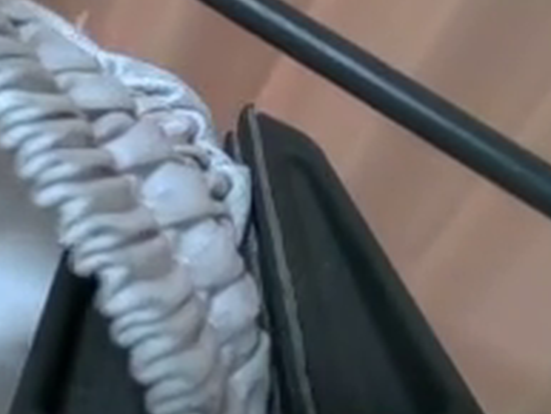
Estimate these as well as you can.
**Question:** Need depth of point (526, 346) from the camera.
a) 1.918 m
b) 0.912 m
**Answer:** b) 0.912 m

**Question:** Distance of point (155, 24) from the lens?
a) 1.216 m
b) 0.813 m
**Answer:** b) 0.813 m

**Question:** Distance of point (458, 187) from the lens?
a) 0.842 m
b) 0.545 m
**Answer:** a) 0.842 m

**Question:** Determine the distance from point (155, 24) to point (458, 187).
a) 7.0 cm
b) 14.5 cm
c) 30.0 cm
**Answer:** c) 30.0 cm

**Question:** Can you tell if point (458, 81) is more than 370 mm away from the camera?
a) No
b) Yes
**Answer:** b) Yes

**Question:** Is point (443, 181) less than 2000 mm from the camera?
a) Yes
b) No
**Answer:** a) Yes

